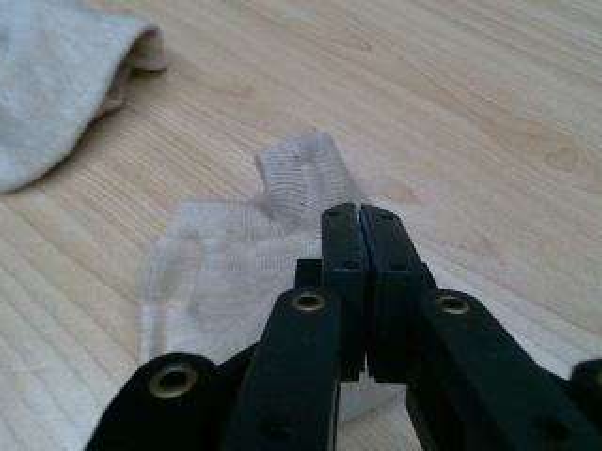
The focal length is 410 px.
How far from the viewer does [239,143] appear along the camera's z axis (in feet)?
0.588

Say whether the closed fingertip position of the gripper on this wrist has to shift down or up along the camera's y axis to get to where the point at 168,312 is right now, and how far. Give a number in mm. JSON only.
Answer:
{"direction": "down", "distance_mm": 22}

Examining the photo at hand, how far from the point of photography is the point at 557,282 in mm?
142

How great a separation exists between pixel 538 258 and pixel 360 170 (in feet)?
0.250

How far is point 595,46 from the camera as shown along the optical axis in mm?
201

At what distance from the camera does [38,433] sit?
0.128 metres

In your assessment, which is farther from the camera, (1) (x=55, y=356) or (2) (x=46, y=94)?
(2) (x=46, y=94)

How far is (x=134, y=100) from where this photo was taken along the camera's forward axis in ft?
0.638

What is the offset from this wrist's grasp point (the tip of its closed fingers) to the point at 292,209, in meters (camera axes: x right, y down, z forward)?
(-0.018, -0.012, 0.030)

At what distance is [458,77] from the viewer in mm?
194

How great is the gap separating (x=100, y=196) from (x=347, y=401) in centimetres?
12.5

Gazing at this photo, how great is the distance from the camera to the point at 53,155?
0.166 m

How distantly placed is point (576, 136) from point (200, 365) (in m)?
0.187

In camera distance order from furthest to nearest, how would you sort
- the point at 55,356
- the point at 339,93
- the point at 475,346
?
the point at 339,93, the point at 55,356, the point at 475,346

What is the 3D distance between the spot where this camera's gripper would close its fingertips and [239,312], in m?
0.044

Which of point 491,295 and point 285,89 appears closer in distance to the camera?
point 491,295

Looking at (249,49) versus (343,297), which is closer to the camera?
(343,297)

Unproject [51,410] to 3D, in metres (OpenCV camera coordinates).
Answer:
(-0.077, 0.058, 0.130)

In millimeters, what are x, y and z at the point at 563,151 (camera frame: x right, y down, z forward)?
(114, -32, 170)

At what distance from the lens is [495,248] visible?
0.491 feet

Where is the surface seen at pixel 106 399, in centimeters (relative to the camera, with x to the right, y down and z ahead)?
(-6.1, 5.5, 13.1)

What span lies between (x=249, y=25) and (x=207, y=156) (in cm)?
8.9

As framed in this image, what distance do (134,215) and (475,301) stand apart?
135 millimetres

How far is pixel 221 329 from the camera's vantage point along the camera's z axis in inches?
5.02

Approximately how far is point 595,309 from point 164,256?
14.9 cm

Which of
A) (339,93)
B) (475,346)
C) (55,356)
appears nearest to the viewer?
(475,346)

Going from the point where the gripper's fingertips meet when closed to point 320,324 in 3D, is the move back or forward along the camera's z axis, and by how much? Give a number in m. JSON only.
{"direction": "back", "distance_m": 0.046}
